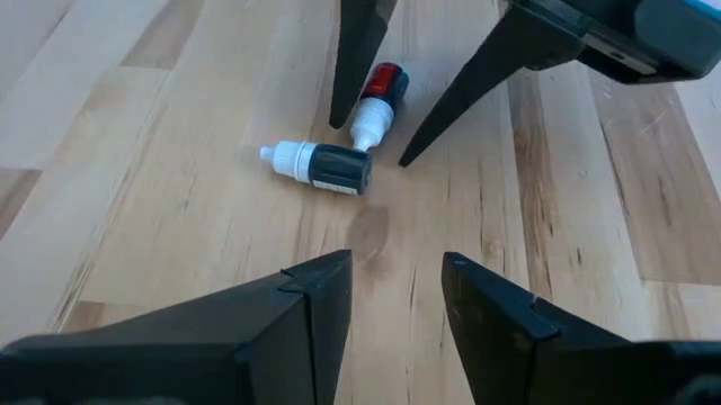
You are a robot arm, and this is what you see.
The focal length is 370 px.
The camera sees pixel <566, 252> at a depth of 14.8 cm.
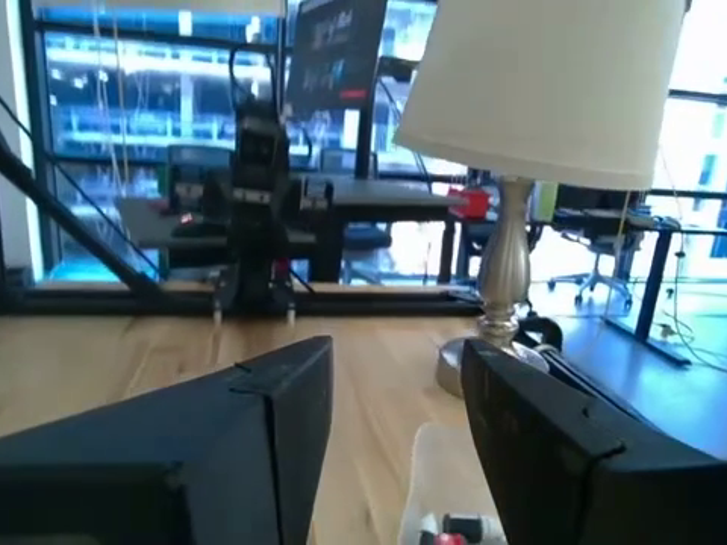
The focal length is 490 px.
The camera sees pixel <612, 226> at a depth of 294.2 cm.
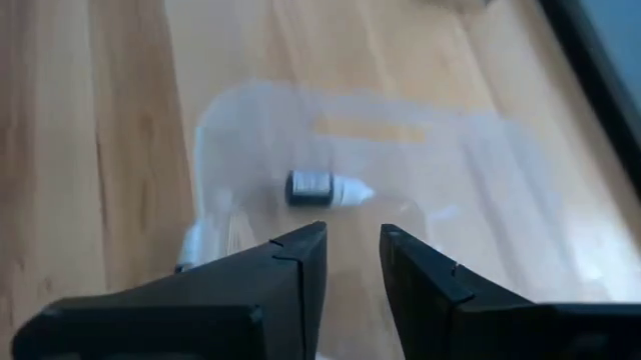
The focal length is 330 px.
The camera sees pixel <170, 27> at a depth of 20.1 cm.
